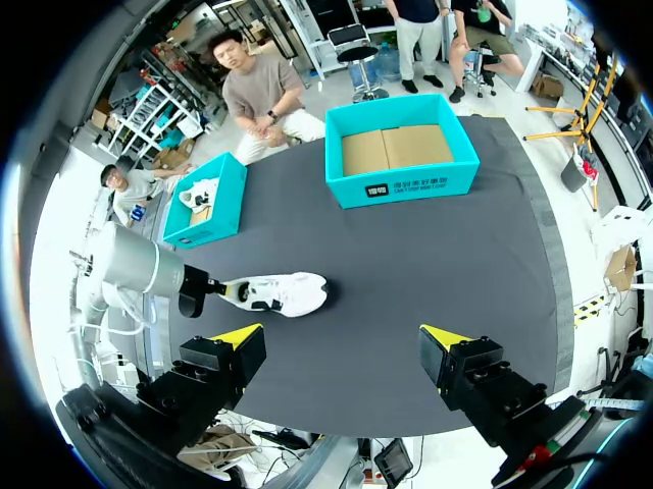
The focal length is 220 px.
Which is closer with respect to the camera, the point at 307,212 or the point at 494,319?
the point at 494,319

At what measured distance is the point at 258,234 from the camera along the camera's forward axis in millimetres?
677

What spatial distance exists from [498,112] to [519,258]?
1979mm

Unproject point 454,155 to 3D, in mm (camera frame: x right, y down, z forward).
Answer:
(339, -290, 540)

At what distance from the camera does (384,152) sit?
24.53 inches

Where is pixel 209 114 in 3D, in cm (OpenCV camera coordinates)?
(-204.3, -209.4, 231.6)

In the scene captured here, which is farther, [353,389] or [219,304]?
[219,304]

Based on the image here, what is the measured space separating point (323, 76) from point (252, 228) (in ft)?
8.556

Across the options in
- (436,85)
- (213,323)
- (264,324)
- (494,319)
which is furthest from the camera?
(436,85)

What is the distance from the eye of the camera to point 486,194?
1.641ft

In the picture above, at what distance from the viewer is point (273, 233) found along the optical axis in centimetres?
65.9

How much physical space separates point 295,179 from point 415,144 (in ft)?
1.380

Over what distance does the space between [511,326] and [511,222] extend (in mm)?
283

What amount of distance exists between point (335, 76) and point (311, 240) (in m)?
2.705

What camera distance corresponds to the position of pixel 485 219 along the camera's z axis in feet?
1.596

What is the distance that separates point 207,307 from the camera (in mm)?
669

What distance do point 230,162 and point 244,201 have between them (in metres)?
0.165

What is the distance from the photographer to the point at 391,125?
2.067 ft

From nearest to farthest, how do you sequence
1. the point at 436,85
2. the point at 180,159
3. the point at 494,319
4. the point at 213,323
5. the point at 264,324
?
the point at 494,319, the point at 264,324, the point at 213,323, the point at 436,85, the point at 180,159

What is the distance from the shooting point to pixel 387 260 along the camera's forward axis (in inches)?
21.11

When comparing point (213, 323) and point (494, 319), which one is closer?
point (494, 319)

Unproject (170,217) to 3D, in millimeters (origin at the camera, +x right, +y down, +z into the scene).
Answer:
(-769, -149, 723)

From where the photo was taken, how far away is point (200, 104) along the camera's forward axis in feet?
6.833
